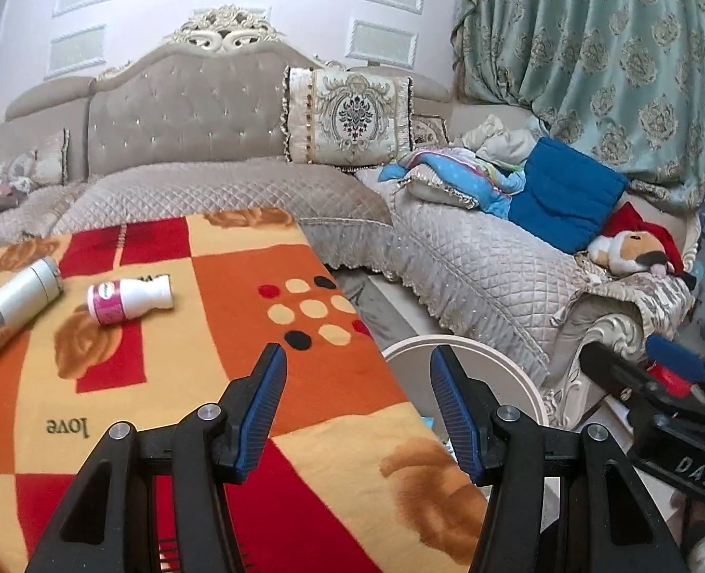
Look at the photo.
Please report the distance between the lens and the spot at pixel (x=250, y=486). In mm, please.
196
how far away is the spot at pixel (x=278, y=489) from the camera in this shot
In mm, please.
199
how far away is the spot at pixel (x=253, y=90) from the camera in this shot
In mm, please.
1310
